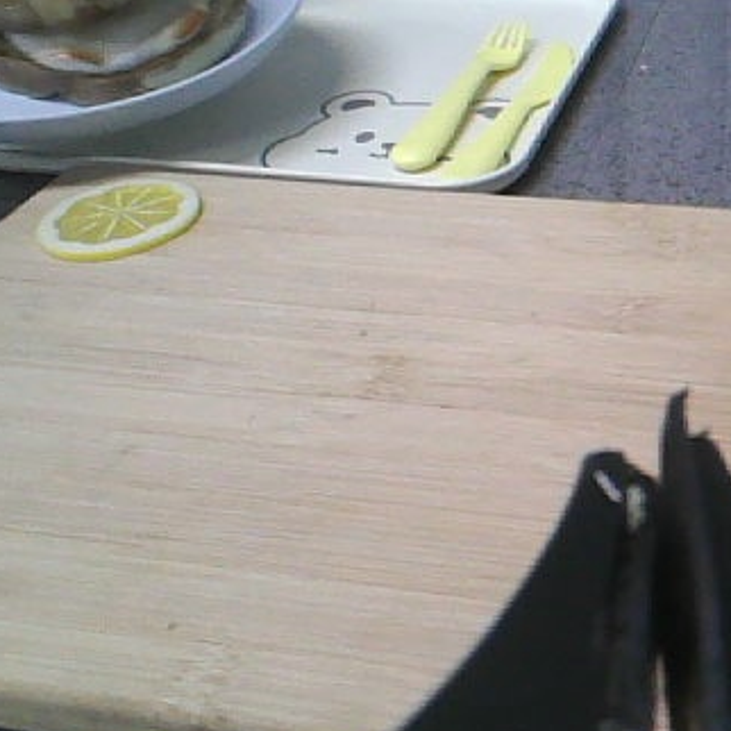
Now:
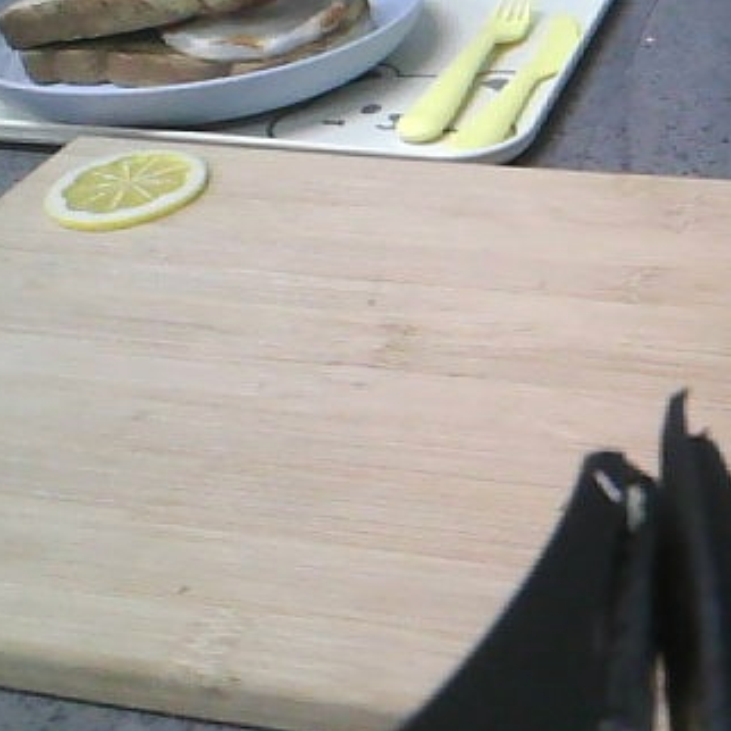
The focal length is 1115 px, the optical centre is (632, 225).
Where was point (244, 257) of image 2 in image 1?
[236, 287]
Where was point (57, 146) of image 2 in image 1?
[52, 176]
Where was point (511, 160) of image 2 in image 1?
[505, 188]
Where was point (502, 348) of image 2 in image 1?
[494, 379]
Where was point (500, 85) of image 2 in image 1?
[494, 113]
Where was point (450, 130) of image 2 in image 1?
[444, 158]
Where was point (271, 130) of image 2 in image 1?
[264, 159]
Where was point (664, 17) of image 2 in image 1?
[657, 44]
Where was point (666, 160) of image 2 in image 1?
[659, 188]
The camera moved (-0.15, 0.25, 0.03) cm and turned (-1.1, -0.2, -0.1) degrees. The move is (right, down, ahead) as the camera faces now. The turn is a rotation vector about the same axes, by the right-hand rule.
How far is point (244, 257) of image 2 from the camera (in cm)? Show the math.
In image 1: (236, 287)
Lens distortion: small
With the camera's turn undone = (236, 287) rotated by (1.1, 0.2, 0.1) degrees = (241, 265)
Shift in y = 265 - 257 = 8 px, too small to triangulate
Depth by eye ≈ 40.0 cm
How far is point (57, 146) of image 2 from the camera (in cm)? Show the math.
In image 1: (52, 176)
Lens distortion: small
With the camera's turn undone = (52, 176) rotated by (1.1, 0.2, 0.1) degrees = (56, 154)
Shift in y = 154 - 146 = 8 px, too small to triangulate
Depth by eye ≈ 50.2 cm
